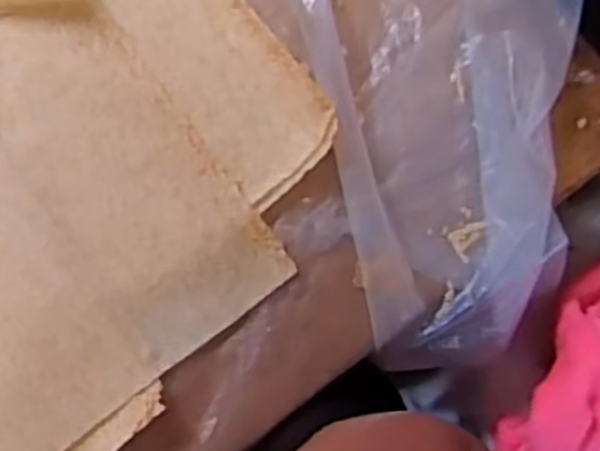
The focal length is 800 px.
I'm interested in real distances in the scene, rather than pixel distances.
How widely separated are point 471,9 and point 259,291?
0.650ft

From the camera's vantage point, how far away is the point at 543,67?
18.05 inches

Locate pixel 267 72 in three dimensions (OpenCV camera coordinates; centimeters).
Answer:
(-1.9, -8.5, 45.0)

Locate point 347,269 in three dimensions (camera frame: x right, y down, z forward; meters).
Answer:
(0.025, 0.025, 0.443)

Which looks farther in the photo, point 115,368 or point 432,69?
point 432,69

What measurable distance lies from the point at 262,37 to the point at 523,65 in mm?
143

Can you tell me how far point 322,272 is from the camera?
0.441 m

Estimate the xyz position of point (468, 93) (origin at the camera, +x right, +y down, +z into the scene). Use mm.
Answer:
(93, -74, 467)

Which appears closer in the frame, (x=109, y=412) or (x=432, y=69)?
(x=109, y=412)

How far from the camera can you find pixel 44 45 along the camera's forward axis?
17.42 inches

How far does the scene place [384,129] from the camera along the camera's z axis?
0.458 m

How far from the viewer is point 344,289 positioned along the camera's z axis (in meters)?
0.441

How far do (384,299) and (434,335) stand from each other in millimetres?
36

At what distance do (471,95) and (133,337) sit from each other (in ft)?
0.761

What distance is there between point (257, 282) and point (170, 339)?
2.23 inches

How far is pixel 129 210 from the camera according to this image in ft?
1.417

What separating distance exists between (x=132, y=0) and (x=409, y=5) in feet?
0.521

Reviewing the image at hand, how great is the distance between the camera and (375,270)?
442mm

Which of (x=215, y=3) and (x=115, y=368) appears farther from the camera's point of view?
(x=215, y=3)

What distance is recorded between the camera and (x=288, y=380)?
0.430 metres

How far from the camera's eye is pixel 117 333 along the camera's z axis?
0.417 meters
